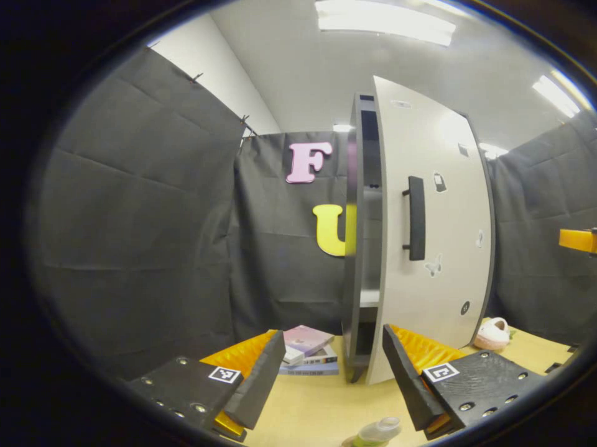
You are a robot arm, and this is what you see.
Prompt: i need the depth for the spot at pixel (180, 287)
Response: 762 mm.

Prompt: So how far away from us is the spot at pixel (302, 128) in this picture?
Response: 3327 mm.

Prompt: ok so the spot at pixel (252, 219) and the spot at pixel (207, 339), which one is further away from the camera in this shot
Response: The spot at pixel (252, 219).

